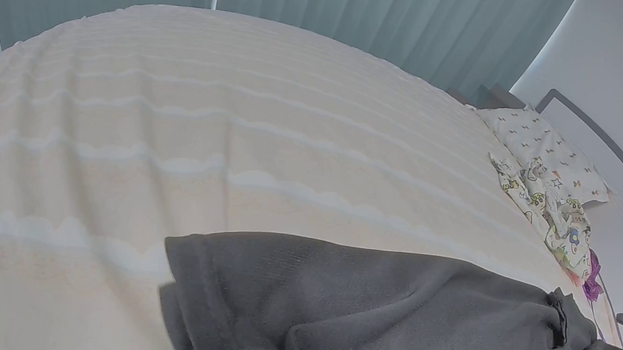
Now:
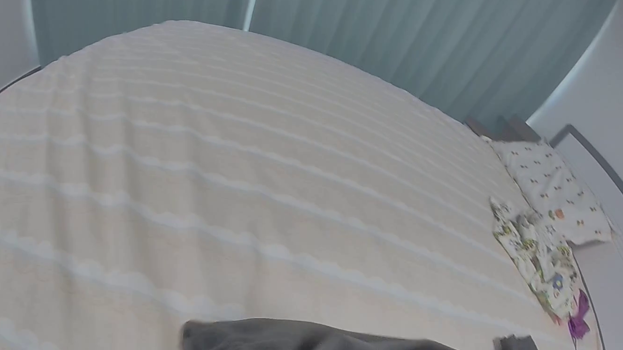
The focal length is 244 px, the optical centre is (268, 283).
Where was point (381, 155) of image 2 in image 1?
[372, 101]
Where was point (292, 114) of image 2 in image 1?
[267, 62]
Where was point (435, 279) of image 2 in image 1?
[460, 223]
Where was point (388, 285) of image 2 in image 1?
[410, 225]
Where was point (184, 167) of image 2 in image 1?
[133, 102]
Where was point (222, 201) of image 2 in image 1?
[179, 129]
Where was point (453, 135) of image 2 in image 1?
[439, 99]
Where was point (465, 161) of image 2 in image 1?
[456, 121]
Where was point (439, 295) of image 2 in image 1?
[468, 241]
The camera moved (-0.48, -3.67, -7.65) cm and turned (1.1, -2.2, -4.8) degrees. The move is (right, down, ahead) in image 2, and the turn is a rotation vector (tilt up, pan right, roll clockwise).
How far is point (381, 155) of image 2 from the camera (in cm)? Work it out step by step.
Same point in image 1: (372, 101)
Lens distortion: too large to triangulate
Depth ≈ 39.8 cm
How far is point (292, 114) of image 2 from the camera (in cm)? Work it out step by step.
Same point in image 1: (267, 62)
Lens distortion: too large to triangulate
Depth ≈ 38.2 cm
